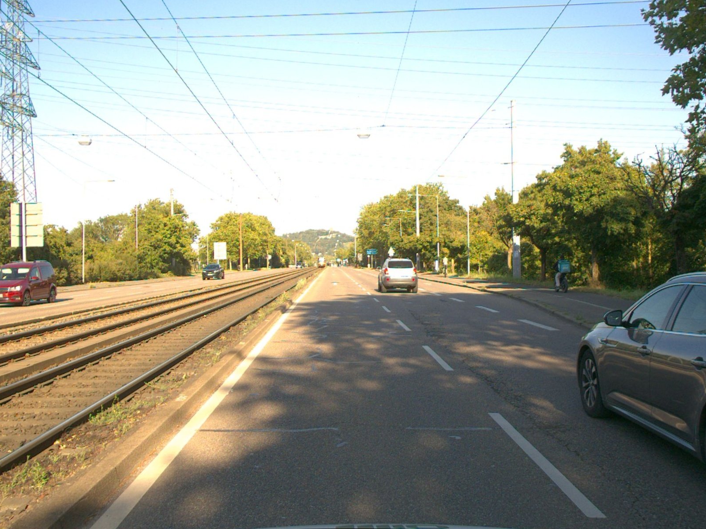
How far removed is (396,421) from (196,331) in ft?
39.0

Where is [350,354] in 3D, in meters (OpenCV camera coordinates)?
(-0.04, 1.48, 12.21)

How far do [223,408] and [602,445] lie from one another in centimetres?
396

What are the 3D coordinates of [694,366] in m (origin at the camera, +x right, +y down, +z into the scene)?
(2.47, 0.70, 5.15)

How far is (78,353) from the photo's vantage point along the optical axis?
12.9 metres

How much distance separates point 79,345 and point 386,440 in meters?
11.1

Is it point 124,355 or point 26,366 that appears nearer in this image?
point 26,366

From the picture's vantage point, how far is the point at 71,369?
10.9 m

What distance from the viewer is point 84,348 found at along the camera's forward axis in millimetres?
13471

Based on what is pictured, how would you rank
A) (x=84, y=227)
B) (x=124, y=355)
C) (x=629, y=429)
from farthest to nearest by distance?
(x=84, y=227)
(x=124, y=355)
(x=629, y=429)

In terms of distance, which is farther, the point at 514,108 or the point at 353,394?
the point at 514,108

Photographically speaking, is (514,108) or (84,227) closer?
(514,108)

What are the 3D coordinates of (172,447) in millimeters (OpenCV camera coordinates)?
(-1535, 1481, 6066)

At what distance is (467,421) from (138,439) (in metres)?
3.14

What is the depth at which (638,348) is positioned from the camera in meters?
6.17

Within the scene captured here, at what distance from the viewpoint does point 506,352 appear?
12471 mm

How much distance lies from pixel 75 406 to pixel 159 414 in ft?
6.24

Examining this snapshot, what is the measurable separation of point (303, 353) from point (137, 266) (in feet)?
219

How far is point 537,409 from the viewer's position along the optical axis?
7720 millimetres

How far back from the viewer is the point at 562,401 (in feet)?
26.8

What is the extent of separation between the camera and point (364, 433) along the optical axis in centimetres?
676

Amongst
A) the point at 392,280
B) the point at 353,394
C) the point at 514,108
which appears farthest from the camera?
the point at 514,108

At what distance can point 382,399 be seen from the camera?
822 cm
